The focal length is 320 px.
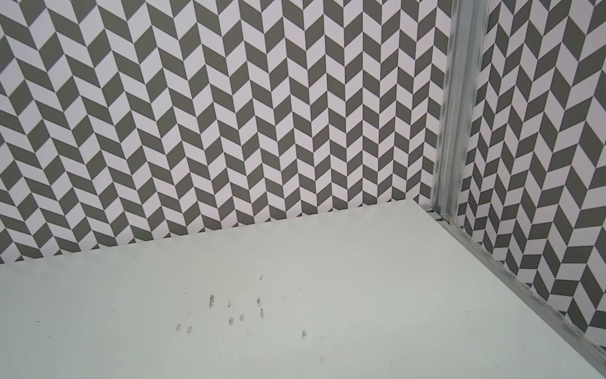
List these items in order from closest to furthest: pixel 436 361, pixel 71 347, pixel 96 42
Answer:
1. pixel 436 361
2. pixel 71 347
3. pixel 96 42

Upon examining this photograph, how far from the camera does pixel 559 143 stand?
345 millimetres

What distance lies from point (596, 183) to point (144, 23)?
501 mm

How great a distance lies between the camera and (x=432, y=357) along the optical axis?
256mm

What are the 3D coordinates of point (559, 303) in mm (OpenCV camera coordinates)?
(284, 119, 348)

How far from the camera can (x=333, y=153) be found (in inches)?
19.46

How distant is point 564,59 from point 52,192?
0.622 metres

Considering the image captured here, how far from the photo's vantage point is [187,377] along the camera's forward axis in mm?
248

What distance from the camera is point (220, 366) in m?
0.257

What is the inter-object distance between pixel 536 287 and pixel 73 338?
1.685 feet

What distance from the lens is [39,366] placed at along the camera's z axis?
10.51 inches

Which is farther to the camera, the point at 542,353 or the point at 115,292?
the point at 115,292

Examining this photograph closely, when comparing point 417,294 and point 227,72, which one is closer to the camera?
point 417,294

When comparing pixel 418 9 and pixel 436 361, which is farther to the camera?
pixel 418 9

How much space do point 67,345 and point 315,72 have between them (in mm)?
407

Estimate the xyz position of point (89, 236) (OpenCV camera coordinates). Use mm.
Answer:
(-318, 68, 465)

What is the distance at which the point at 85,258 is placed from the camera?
1.391 ft

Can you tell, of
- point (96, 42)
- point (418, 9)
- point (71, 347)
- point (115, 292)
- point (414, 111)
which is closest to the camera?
point (71, 347)

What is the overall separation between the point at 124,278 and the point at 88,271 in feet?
0.201

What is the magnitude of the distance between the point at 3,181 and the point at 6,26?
7.04 inches

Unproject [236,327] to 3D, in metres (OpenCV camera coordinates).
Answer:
(-0.065, 0.126, 0.297)

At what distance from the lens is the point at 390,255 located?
0.388 metres

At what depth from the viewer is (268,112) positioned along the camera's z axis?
0.459 metres
